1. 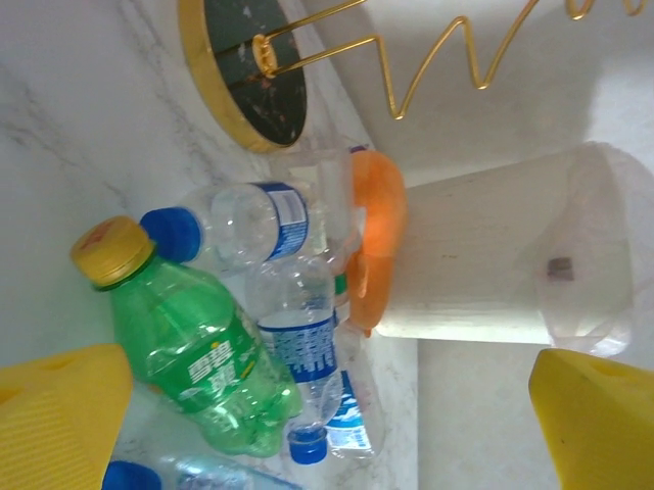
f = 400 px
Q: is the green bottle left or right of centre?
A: left
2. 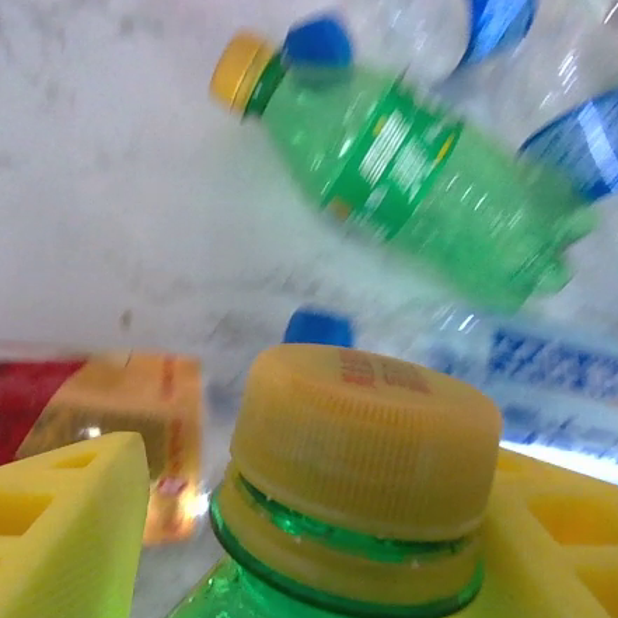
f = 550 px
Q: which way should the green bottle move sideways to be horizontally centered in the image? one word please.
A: left
